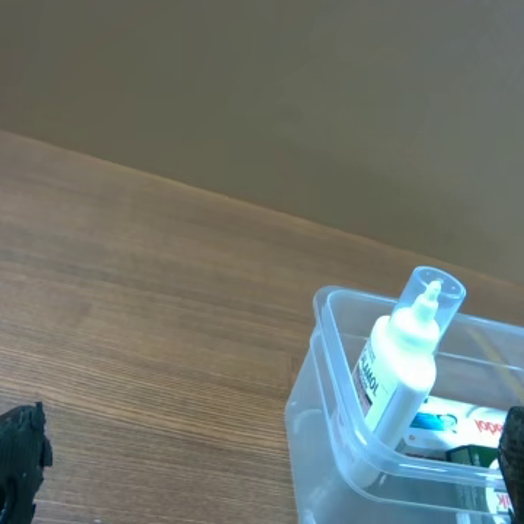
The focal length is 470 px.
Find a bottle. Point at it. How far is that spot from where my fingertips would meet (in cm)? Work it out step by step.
Where the fingertips would meet: at (271, 430), depth: about 9.5 cm
Bottle: at (396, 366), depth: about 24.6 cm
Ahead = object depth - fingertip depth = 24.6 - 9.5 = 15.1 cm
Right of the fingertips: about 6.4 cm
Down from the fingertips: about 2.0 cm
Straight-line distance = sqrt(ahead^2 + right^2 + down^2) = sqrt(15.1^2 + 6.4^2 + 2.0^2) = 16.5 cm
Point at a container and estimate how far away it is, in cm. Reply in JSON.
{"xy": [510, 366], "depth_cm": 35.3}
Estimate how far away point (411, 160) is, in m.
0.598
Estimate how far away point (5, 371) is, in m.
0.289
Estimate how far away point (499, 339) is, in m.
0.339
